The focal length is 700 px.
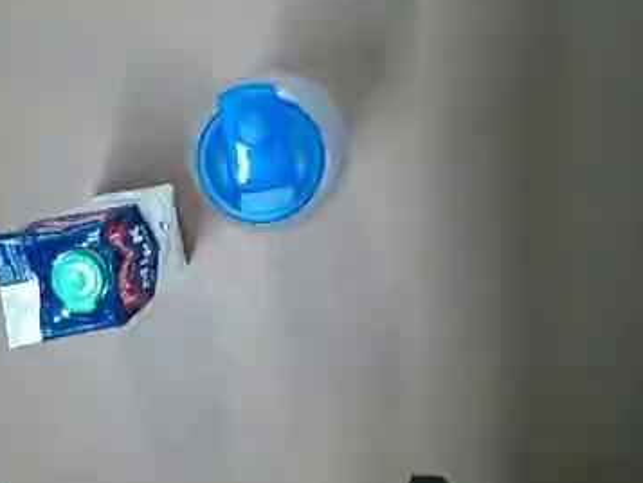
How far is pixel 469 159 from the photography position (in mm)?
583

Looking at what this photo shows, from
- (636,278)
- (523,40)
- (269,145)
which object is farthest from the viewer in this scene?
(636,278)

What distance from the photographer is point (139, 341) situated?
614 millimetres

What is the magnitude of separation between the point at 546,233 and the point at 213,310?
28.6 centimetres

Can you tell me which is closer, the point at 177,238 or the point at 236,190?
the point at 236,190

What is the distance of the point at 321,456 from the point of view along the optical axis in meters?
0.63

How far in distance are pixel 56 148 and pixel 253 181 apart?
318mm

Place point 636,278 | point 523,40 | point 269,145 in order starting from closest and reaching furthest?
point 269,145 → point 523,40 → point 636,278

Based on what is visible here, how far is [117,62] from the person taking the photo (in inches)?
22.31

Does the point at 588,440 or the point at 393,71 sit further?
the point at 588,440

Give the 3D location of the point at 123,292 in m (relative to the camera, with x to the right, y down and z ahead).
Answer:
(-0.123, 0.032, 0.423)

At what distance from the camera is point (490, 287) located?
0.60 meters

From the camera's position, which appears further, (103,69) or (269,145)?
(103,69)

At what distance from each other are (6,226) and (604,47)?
1.687ft

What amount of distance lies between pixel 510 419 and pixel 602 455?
8.6cm

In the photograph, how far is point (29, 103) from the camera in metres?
0.57

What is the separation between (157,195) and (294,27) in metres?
0.17

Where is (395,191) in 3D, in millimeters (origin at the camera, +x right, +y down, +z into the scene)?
(59, -41, 588)

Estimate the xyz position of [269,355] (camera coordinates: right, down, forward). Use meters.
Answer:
(-0.047, 0.101, 0.616)

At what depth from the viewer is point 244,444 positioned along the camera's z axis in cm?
63.2

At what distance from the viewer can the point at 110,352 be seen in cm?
61.6

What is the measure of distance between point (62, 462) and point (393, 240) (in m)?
0.37

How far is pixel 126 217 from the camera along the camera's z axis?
0.46m
